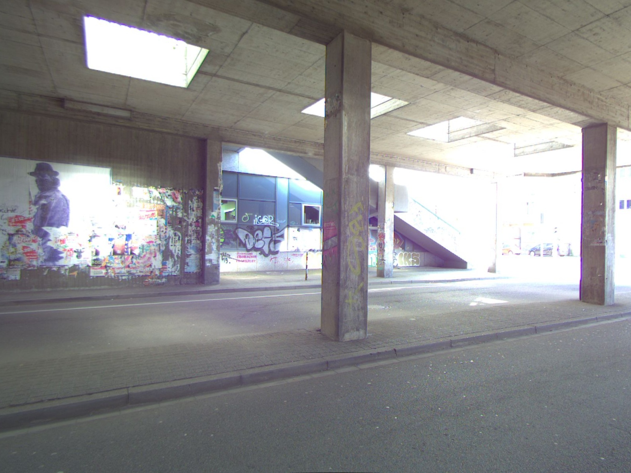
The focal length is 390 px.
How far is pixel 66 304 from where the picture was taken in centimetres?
897

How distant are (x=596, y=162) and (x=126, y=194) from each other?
40.6ft

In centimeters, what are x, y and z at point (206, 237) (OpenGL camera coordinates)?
(-342, -3, -1251)

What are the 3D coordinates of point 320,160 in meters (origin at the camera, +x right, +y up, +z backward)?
(0.08, 1.04, -5.50)

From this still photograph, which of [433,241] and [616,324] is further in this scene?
[433,241]

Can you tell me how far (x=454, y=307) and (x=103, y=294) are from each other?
858 centimetres

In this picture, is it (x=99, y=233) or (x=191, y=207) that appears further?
(x=191, y=207)

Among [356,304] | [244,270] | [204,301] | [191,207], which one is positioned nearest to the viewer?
[356,304]

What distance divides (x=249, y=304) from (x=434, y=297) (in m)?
4.68

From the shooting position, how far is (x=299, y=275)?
48.4 feet

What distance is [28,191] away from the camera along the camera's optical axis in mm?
10555

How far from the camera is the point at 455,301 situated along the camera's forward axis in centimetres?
903

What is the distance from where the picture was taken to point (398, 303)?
893 cm

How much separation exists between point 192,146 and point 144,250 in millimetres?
3402

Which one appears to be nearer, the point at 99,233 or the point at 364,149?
the point at 364,149

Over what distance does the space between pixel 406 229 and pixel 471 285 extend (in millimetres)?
7603

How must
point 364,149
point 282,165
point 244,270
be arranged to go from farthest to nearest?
point 282,165 → point 244,270 → point 364,149

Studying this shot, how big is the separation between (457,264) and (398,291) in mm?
11221

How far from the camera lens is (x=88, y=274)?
1119 centimetres

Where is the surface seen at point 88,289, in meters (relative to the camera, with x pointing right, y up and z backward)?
(-5.99, -1.36, -10.70)

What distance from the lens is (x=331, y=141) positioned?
5.30 m

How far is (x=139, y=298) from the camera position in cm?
968

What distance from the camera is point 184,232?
12.4m
